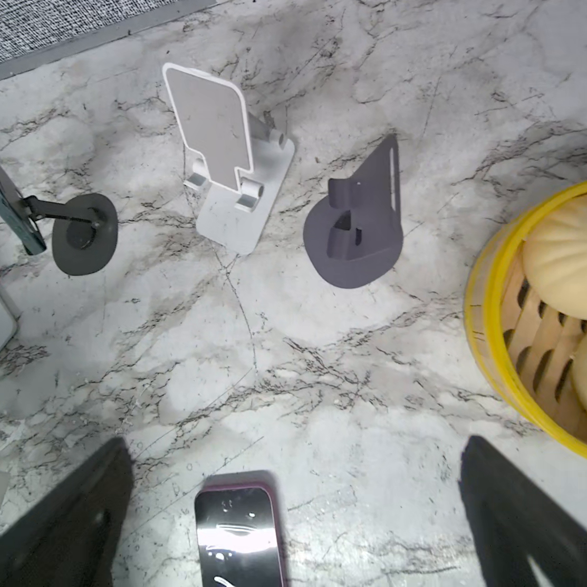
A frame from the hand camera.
**Question:** What do the fingertips have to move, sideways, up/down and forward/back, to reach the bare white folding stand near column 242, row 153?
**Answer:** Left by 3.3cm, up by 3.6cm, forward by 20.0cm

**Question:** How far do the fingertips need to slide left or right to match up with the yellow steamer basket near column 531, row 342?
**Answer:** Right by 16.7cm

**Question:** Along the approach axis, how far is the yellow steamer basket near column 531, row 342 ahead of the jaws?
**Answer:** 13.1cm

